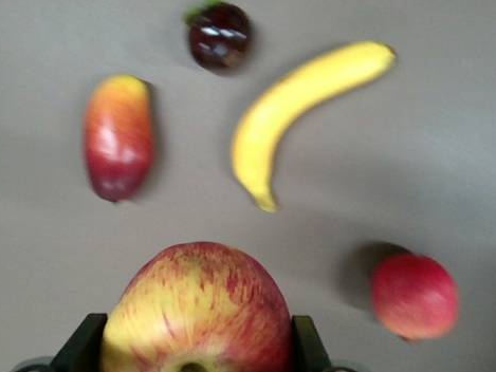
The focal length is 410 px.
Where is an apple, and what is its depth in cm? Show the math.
Position in the image: (196, 343)
Edge pixels: (103, 339), (290, 339)
Size in the image = 290 − 103 = 187 px
True size ≈ 6.3 cm
Depth = focal length × true size / size in the image = 410 × 6.3 / 187 = 13.8 cm
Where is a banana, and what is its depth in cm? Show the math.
Position in the image: (355, 63)
Edge pixels: (242, 184), (355, 43)
Size in the image = √((355 − 242)² + (184 − 43)²) = 181 px
True size ≈ 16.6 cm
Depth = focal length × true size / size in the image = 410 × 16.6 / 181 = 37.6 cm
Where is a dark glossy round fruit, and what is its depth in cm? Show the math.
Position in the image: (219, 31)
Edge pixels: (219, 2), (219, 69)
Size in the image = 69 − 2 = 67 px
True size ≈ 5.6 cm
Depth = focal length × true size / size in the image = 410 × 5.6 / 67 = 34.3 cm
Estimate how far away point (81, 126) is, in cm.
43.0
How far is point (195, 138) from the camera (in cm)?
42.2
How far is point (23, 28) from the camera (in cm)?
41.6
